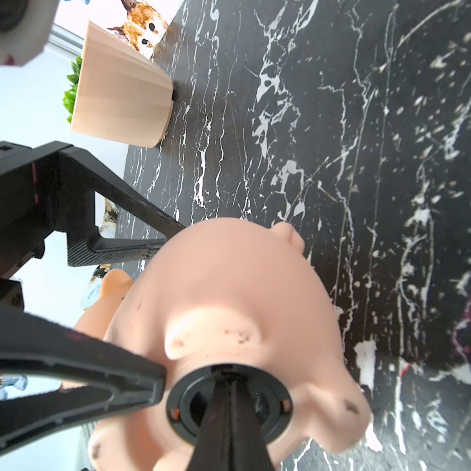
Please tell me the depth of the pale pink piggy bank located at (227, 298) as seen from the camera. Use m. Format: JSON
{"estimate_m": 0.078}
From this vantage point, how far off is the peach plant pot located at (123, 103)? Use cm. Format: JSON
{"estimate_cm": 34.6}
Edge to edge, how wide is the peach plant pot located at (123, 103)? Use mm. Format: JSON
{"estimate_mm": 119}
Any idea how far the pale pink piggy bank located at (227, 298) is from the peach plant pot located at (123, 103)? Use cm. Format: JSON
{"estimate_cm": 35.5}
